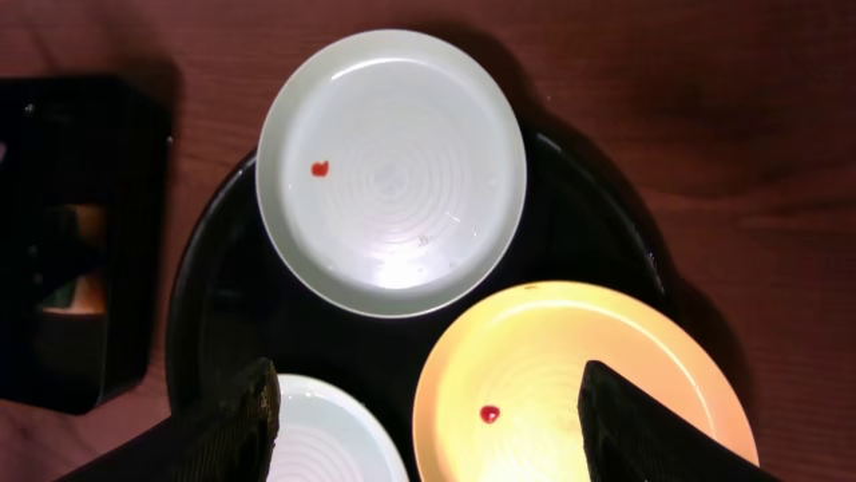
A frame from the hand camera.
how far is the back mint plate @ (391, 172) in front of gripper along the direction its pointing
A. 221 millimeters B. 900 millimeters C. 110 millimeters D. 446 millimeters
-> A.
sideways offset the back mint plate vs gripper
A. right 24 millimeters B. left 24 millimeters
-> B.
